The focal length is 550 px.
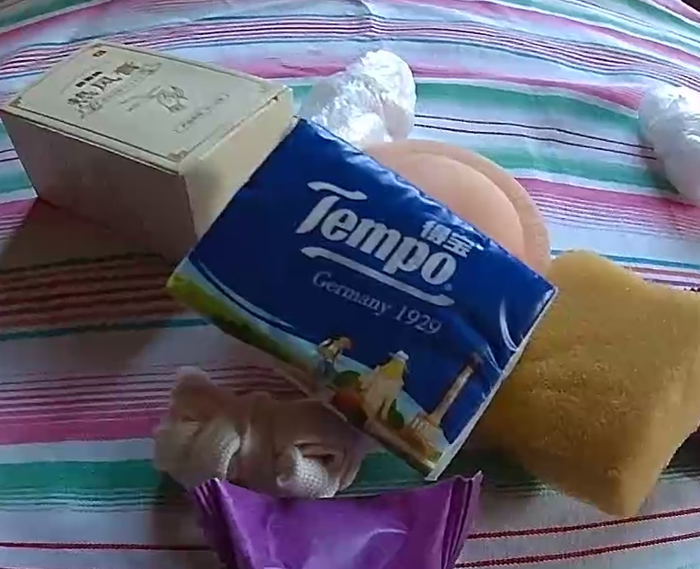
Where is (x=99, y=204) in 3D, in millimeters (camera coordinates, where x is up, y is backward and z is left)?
(33, -182, 87)

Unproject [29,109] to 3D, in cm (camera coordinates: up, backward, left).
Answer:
(7.0, -16.6, 11.0)

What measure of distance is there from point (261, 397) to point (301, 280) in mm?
35

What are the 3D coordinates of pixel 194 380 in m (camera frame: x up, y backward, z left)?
(-0.023, -0.135, 0.040)

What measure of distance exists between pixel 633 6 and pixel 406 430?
42.9cm

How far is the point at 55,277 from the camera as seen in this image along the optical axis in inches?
7.16

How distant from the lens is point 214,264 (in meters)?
0.120

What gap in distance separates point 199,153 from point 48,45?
0.747 ft

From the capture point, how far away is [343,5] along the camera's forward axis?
12.00 inches

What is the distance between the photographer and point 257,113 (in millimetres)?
162

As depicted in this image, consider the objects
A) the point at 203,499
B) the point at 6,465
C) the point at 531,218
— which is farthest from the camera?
the point at 531,218

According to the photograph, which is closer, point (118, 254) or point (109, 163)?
point (109, 163)

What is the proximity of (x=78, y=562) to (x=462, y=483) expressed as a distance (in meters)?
0.106

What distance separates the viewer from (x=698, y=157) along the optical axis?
215mm

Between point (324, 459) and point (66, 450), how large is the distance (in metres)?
0.082

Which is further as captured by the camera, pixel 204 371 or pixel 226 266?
pixel 204 371

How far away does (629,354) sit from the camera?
133 mm

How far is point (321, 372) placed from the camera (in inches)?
4.46

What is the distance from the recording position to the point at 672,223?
0.222m

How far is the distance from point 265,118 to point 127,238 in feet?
0.219

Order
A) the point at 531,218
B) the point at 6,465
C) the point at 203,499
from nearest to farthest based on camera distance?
1. the point at 203,499
2. the point at 6,465
3. the point at 531,218

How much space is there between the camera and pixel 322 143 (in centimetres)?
13.0

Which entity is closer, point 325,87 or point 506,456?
point 506,456
